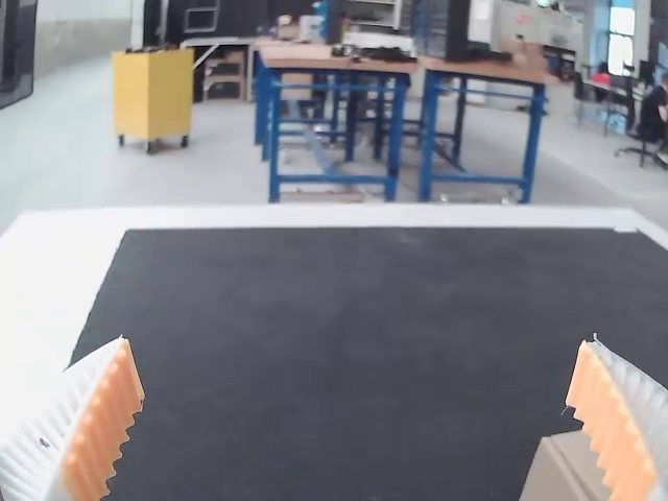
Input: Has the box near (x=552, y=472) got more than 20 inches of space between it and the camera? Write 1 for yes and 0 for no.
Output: 0
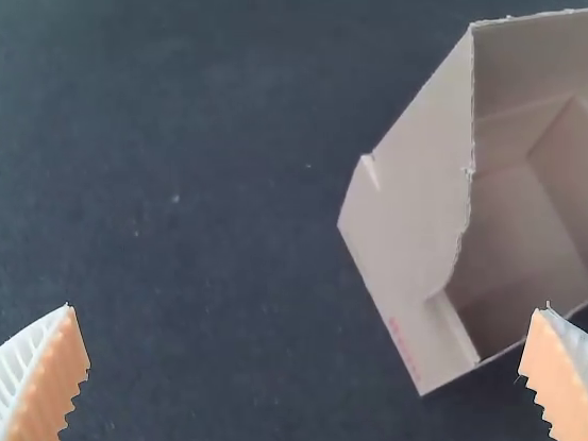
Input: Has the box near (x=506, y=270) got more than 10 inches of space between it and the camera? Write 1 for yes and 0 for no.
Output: 1
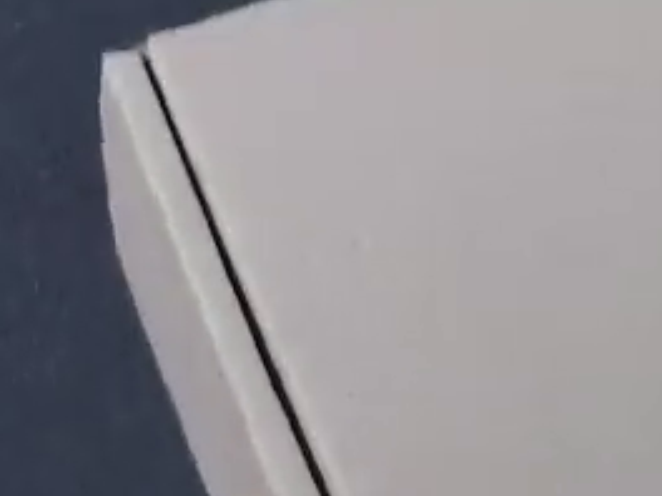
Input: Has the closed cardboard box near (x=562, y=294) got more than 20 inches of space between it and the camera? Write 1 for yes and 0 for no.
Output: 0
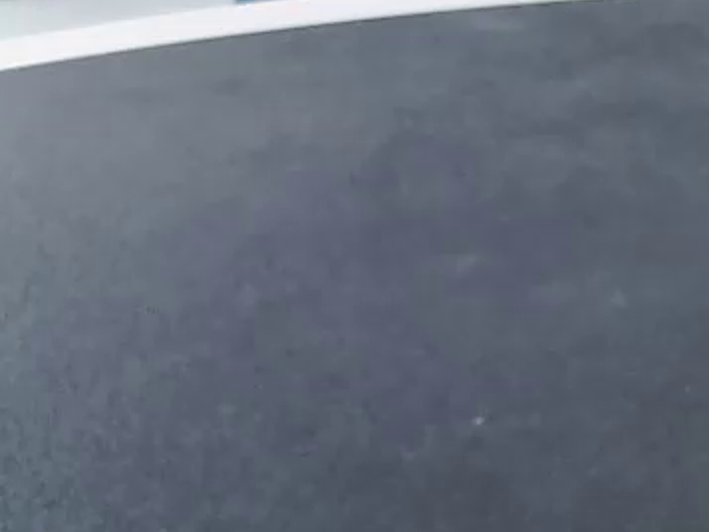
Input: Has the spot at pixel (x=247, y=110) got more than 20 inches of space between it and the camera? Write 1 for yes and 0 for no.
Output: 1
